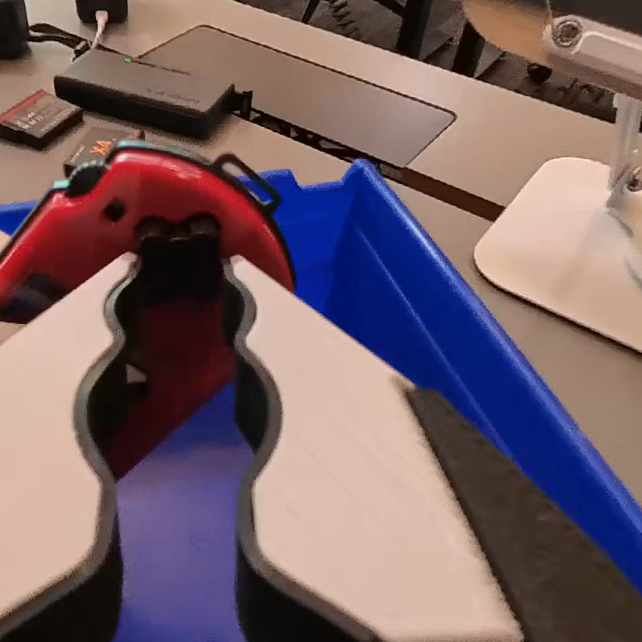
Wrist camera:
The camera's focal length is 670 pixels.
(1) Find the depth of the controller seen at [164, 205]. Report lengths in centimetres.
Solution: 14.3 cm.
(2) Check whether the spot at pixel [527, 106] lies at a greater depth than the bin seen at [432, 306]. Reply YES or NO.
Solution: YES.
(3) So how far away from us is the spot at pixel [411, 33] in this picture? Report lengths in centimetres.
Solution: 209.9 cm.
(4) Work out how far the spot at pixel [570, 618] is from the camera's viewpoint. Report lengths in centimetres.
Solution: 7.2 cm.
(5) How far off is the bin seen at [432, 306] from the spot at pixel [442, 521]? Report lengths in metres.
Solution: 0.187 m.
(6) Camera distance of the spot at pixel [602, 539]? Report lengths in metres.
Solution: 0.204 m.
